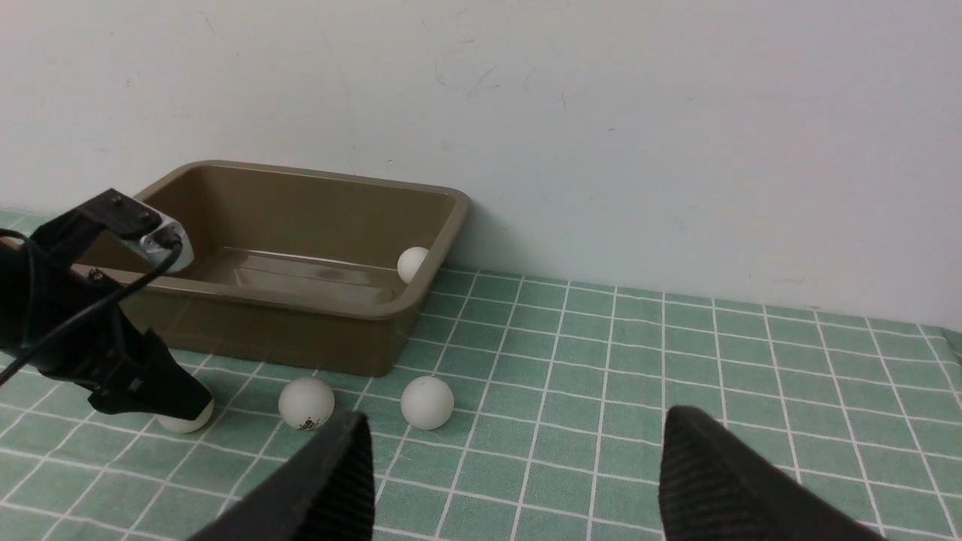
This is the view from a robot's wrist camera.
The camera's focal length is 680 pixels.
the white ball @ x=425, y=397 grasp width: 1.5 inches
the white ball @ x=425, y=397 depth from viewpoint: 19.9 inches
